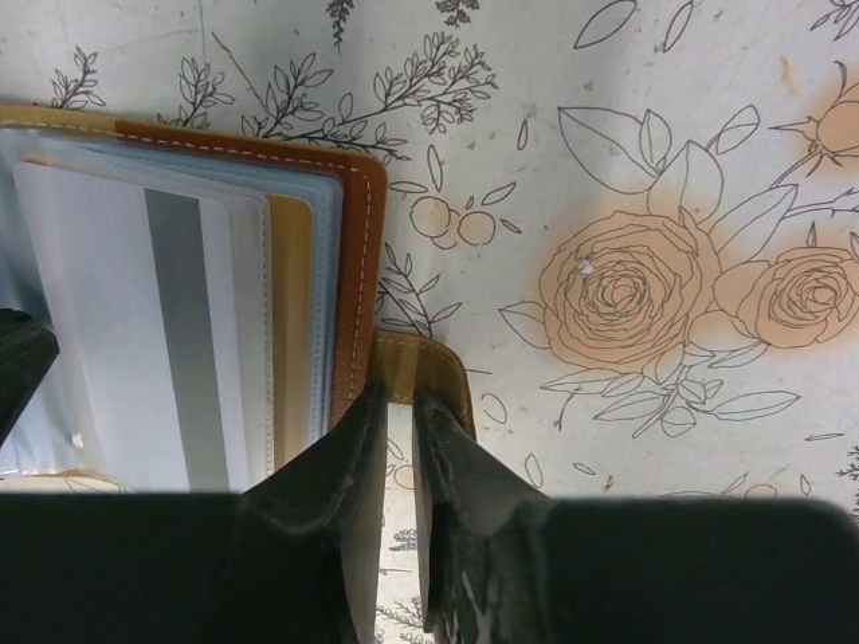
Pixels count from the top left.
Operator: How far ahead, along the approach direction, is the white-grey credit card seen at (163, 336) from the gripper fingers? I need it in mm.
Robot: 6mm
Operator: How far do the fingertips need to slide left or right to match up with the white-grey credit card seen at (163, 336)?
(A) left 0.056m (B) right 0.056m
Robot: (A)
